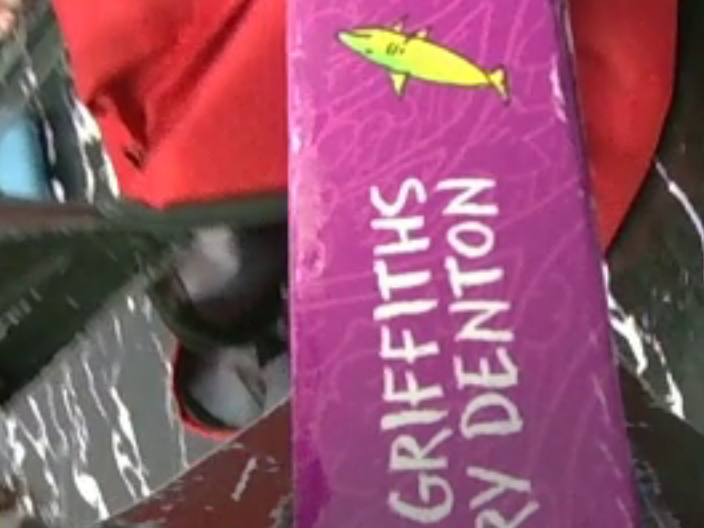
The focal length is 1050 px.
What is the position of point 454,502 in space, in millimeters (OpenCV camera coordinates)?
(7, 16, 71)

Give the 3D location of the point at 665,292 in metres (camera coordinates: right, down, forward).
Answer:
(0.106, 0.010, 0.346)

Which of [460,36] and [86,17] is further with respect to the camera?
[86,17]

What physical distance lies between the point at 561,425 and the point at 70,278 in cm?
28.9

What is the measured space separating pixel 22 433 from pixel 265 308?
0.394 m

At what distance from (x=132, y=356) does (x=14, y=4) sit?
246mm

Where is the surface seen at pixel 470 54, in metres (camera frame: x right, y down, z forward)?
(0.010, -0.017, 0.082)

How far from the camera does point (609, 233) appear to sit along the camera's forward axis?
0.360 m

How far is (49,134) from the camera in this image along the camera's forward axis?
72.8 centimetres

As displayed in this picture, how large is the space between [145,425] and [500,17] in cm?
55.6

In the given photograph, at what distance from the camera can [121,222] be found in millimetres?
346

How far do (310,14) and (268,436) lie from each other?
39mm

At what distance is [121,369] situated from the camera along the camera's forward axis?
25.03 inches

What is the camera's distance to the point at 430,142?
0.080 m

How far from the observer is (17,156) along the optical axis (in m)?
0.724

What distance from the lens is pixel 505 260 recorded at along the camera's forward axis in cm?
7.6

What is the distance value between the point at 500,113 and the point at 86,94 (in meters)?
0.443

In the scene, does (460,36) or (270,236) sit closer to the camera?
(460,36)

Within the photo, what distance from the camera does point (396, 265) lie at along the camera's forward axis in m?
0.077

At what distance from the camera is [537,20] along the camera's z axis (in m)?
0.083
